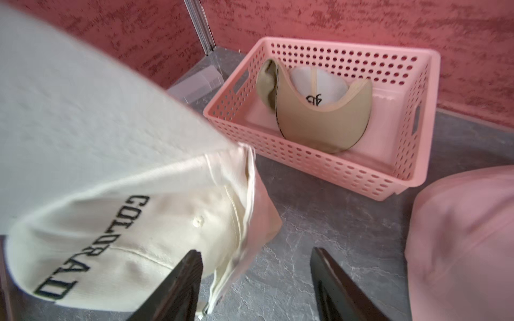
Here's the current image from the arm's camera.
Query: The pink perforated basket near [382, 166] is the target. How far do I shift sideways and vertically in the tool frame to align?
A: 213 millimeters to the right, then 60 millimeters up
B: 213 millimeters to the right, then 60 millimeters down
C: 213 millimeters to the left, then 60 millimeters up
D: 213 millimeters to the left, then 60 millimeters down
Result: B
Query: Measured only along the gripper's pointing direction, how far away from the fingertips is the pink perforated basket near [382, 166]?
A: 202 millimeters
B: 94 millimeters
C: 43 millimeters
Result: A
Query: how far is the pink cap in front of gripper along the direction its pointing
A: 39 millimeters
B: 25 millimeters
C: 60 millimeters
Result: C
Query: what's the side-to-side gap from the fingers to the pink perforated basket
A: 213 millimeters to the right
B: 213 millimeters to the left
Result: A
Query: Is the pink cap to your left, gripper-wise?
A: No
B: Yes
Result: A
